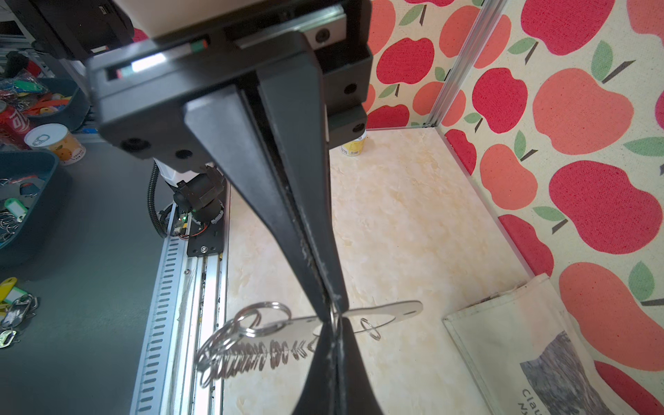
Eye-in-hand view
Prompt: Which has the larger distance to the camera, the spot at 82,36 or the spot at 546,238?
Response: The spot at 546,238

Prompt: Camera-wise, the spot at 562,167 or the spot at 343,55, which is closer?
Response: The spot at 343,55

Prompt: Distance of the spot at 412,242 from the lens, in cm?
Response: About 58.4 cm

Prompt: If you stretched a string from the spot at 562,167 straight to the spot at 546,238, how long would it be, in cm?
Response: About 16.3 cm

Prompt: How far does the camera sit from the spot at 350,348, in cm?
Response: About 7.4 cm

